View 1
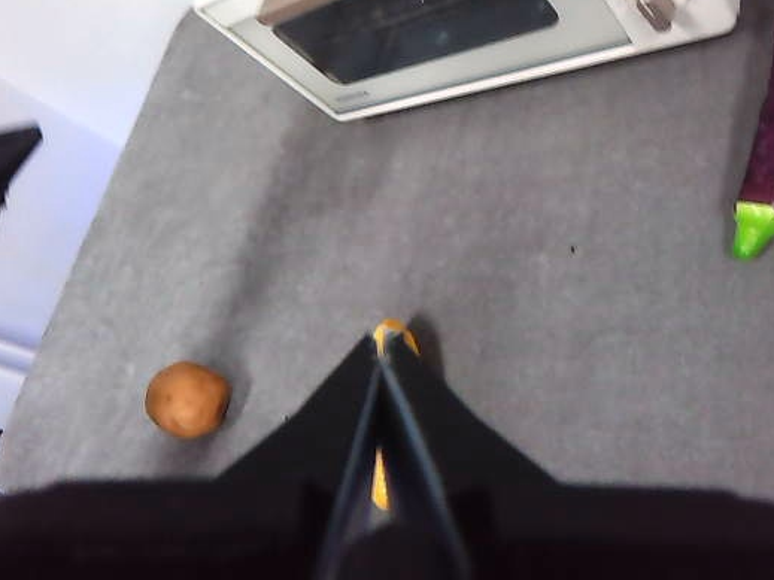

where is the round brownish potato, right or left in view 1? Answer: left
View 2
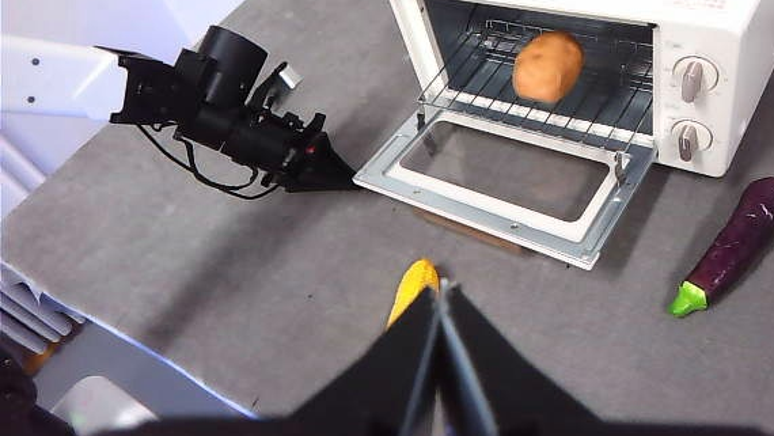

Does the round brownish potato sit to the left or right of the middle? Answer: right
